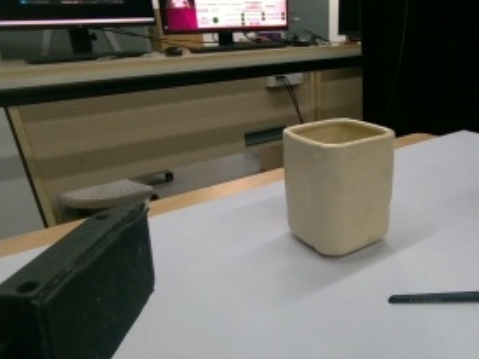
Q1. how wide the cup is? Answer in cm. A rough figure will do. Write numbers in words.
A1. Ten centimetres

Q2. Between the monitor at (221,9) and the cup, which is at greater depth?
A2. The monitor

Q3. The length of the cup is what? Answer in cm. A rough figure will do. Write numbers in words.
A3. Fourteen centimetres

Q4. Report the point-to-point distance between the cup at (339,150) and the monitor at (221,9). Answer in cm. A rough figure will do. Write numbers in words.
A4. One hundred sixty-eight centimetres

